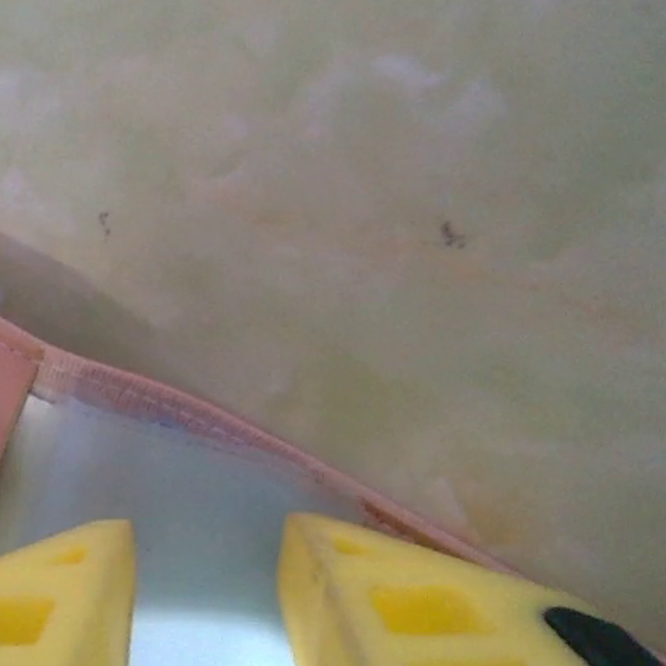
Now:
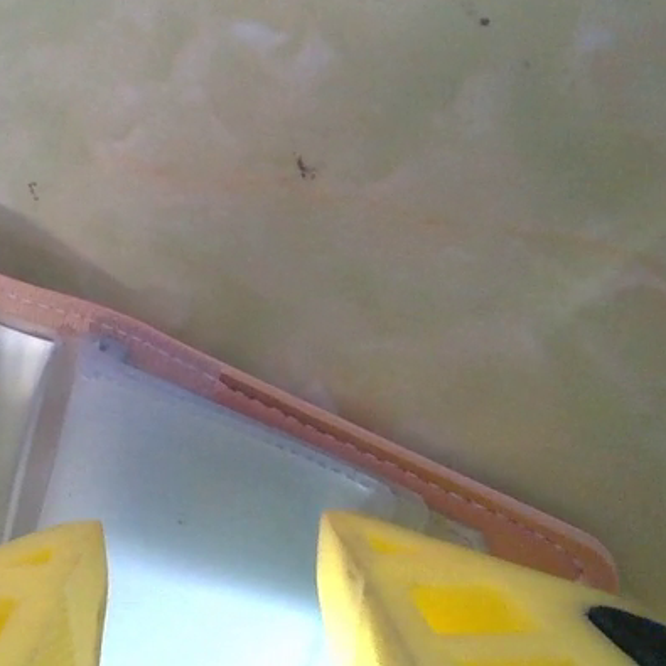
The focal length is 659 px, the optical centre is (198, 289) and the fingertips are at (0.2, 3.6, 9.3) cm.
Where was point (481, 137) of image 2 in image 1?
out of view
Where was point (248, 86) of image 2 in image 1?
[388, 131]
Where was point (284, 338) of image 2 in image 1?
[404, 426]
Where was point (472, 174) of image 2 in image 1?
out of view
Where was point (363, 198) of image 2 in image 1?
[524, 277]
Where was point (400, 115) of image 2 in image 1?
[584, 185]
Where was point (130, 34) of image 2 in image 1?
[242, 54]
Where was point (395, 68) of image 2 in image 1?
[582, 129]
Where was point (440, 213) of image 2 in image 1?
[625, 305]
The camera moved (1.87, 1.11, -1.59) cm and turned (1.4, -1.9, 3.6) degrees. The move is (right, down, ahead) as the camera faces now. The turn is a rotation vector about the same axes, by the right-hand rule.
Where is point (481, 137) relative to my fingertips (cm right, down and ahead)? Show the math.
In image 1: out of view, so can't triangulate
Depth by eye ≈ 8.7 cm
Right of the camera = (x - centre x) × depth / focal length = (481 - 198) × 8.7 / 659 = 3.7 cm
Down from the camera = (y - centre y) × depth / focal length = (137 - 289) × 8.7 / 659 = -2.0 cm
From the fingertips = (right, down, depth) - fingertips = (3.7, -2.0, 8.7) - (0.2, 3.6, 9.3) = (3.5, -5.6, -0.6) cm
Between the fingers? no
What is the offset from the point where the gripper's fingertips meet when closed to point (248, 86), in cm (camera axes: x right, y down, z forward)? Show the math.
In image 1: (388, 131)
Lens distortion: small
Corrected for the turn = (388, 131) rotated by (-1.4, 1.9, -3.6) degrees = (401, 134)
Disparity in x = 401 - 248 = 153 px
Pixels from centre = 401 - 198 = 203 px
Depth = (focal length × move right - pixels from centre × move ahead) / disparity = (659 × 1.87 - 203 × (-1.59)) / 153 = (1232.33 - (-322.77)) / 153 = 1555.1 / 153 = 10.2 cm
Right of the camera = (x - centre x) × depth / focal length = (248 - 198) × 10.2 / 659 = 0.8 cm
Down from the camera = (y - centre y) × depth / focal length = (86 - 289) × 10.2 / 659 = -3.1 cm
From the fingertips = (right, down, depth) - fingertips = (0.8, -3.1, 10.2) - (0.2, 3.6, 9.3) = (0.6, -6.7, 0.9) cm
Between the fingers? no
